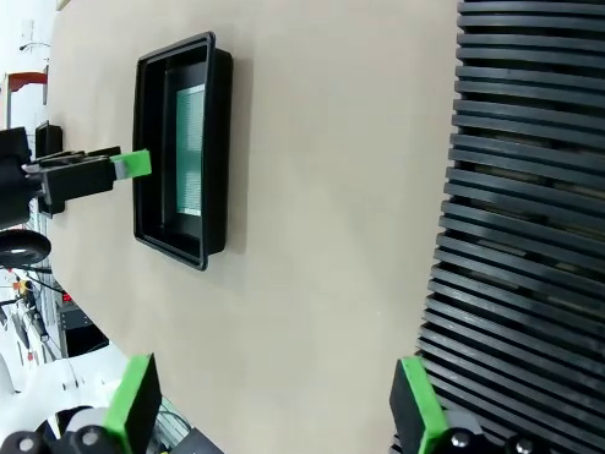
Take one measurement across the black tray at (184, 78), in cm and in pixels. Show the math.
Actual size ≈ 19.1 cm
Opposite edges: (177, 259), (185, 41)
Size in pixels = √((185 − 177)² + (259 − 41)²) = 218 px
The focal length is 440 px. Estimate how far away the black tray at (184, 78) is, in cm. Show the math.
Depth = focal length × actual size / size in pixels = 440 × 19.1 / 218 = 38.6 cm
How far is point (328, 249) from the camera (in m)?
0.288
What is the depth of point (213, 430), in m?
0.437
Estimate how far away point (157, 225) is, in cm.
44.6
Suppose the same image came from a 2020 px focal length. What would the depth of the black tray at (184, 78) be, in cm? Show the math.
Depth = focal length × actual size / size in pixels = 2020 × 19.1 / 218 = 177.0 cm
